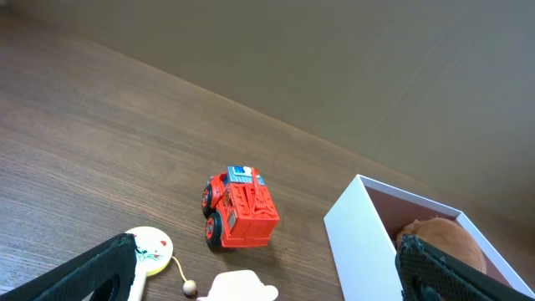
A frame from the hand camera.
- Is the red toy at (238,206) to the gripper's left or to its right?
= left
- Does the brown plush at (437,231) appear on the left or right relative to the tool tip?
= right
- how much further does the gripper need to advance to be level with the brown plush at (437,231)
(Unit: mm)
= 204
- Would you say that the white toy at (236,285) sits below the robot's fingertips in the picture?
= yes
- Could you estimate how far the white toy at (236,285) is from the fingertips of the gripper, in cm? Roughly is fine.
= 15
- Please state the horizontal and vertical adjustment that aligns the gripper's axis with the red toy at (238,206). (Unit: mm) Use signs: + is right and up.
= -28, -89
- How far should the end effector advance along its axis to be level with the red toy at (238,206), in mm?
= 139
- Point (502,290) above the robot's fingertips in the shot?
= no
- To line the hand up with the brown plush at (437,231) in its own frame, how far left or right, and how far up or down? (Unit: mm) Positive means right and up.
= 224, -180
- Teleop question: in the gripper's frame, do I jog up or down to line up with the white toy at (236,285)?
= down
